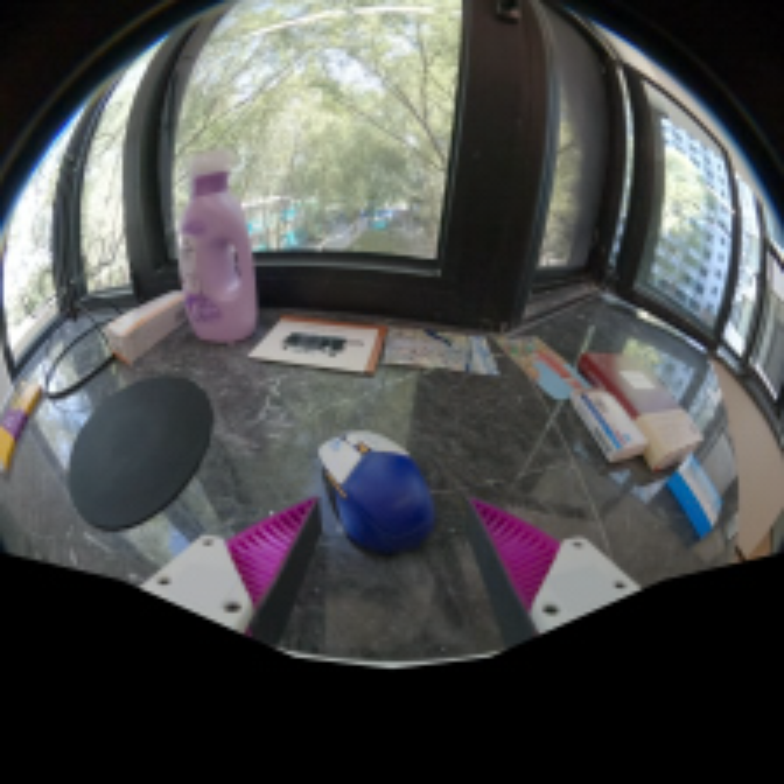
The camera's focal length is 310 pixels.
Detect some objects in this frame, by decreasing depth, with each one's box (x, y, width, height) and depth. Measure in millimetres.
colorful postcard: [494, 336, 98, 63]; 412 mm
colorful postcard: [382, 329, 115, 45]; 406 mm
white small box: [105, 290, 81, 74]; 334 mm
purple detergent bottle: [178, 150, 81, 193]; 316 mm
white small box: [570, 388, 78, 74]; 271 mm
blue computer mouse: [318, 430, 116, 123]; 186 mm

